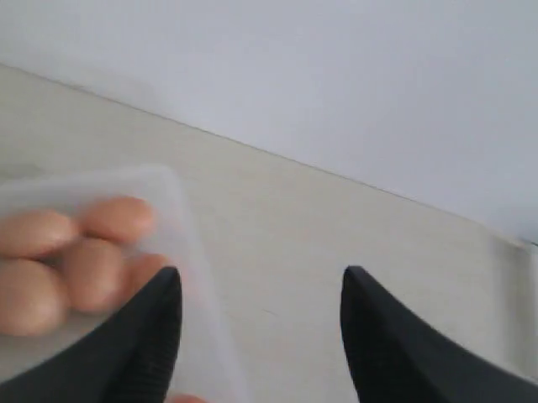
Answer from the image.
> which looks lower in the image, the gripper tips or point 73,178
the gripper tips
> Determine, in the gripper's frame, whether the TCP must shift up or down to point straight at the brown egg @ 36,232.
down
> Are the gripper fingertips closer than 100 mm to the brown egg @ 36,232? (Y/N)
N
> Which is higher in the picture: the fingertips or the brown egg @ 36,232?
the brown egg @ 36,232
